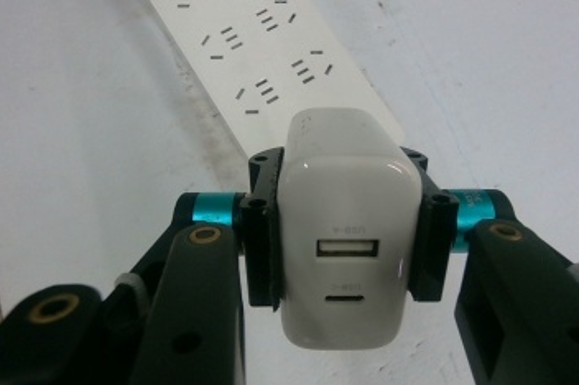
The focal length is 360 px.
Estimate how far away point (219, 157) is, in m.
0.232
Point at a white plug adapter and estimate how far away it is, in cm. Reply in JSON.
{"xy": [351, 185], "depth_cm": 7.7}
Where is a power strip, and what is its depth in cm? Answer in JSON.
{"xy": [273, 64], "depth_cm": 21.6}
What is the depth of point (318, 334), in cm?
9.5
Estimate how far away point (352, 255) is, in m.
0.085
